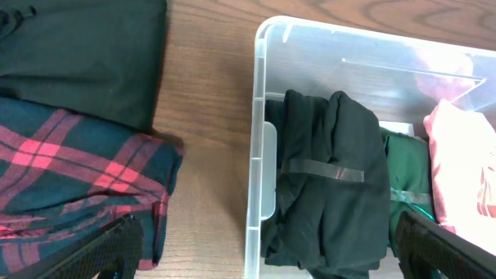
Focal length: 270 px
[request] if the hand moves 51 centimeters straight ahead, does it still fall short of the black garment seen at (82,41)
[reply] no
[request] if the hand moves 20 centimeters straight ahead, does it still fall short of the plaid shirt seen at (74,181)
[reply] no
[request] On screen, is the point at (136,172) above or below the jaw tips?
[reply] above
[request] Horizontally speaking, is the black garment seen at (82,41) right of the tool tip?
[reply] no
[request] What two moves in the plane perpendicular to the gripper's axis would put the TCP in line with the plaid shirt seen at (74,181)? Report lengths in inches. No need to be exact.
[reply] left 7 inches and down 3 inches
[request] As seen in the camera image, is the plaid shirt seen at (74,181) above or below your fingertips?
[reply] above
